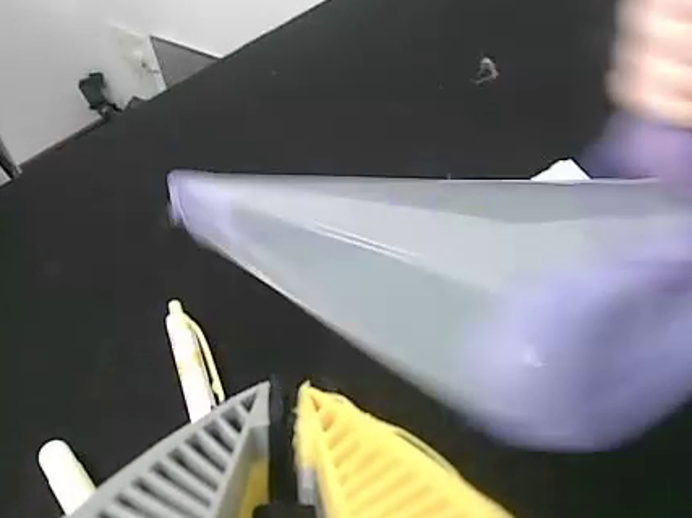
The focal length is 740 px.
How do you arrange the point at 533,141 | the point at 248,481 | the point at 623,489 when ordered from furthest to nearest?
1. the point at 533,141
2. the point at 623,489
3. the point at 248,481

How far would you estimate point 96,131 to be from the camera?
0.429 metres

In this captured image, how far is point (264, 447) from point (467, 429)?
6.39 inches

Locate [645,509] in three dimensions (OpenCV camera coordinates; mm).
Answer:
(91, 76, 235)

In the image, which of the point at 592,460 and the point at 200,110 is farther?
the point at 200,110

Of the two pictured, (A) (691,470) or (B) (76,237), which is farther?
(B) (76,237)

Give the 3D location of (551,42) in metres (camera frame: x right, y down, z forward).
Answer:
(0.116, -0.122, 0.412)

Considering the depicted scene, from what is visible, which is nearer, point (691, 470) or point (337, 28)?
point (691, 470)

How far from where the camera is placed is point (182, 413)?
28.4 cm

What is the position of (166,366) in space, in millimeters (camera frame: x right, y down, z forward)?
(-74, 44, 302)

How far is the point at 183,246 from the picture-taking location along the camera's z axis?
1.143ft

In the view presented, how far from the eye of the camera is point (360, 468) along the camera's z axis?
0.339ft

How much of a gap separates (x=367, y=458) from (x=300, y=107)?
326 millimetres

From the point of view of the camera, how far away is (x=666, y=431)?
0.818 ft

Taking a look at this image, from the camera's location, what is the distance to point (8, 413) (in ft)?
0.982

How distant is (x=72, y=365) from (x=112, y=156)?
14.3 centimetres

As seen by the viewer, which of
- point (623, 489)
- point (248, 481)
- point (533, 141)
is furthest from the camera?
point (533, 141)

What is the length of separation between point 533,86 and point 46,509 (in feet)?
0.984

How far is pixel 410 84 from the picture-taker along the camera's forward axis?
407 millimetres

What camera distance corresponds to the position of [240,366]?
0.970 feet

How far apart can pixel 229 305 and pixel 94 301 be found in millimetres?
66

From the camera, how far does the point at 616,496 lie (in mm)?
239

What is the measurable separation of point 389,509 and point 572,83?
1.096 ft
